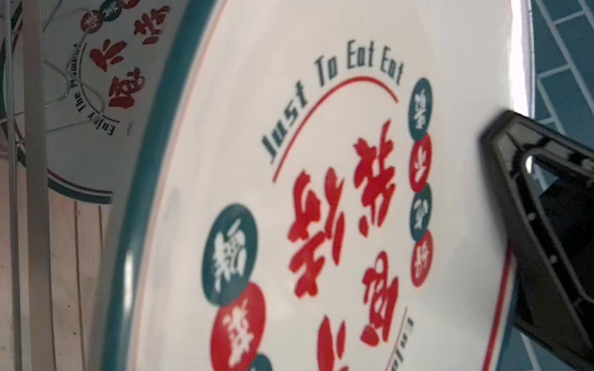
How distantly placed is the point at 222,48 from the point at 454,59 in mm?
126

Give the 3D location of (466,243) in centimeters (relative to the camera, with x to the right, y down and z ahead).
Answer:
(5.8, 1.9, 21.0)

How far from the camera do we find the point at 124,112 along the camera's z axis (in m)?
0.337

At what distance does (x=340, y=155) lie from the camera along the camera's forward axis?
0.133 meters

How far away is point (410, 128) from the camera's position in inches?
6.56

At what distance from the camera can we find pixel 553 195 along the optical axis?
22.3 centimetres

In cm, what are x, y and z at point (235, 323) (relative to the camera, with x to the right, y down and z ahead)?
(-1.3, 2.4, 9.6)

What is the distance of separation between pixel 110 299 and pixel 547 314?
0.190 m

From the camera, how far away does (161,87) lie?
0.060m

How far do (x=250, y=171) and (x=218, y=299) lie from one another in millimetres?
22

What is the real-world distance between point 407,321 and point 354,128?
0.259 ft

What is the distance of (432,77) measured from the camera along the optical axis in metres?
0.172

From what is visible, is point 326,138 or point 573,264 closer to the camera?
point 326,138

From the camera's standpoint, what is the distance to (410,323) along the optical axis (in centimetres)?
19.0

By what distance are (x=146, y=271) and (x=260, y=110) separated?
0.140 feet

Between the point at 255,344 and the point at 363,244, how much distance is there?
56 mm

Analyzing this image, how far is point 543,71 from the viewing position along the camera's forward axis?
793 mm

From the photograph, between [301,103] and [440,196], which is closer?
[301,103]

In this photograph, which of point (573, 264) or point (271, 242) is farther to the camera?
point (573, 264)

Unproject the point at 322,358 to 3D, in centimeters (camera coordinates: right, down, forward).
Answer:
(0.4, 4.2, 14.2)

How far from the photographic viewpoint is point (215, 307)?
0.087m
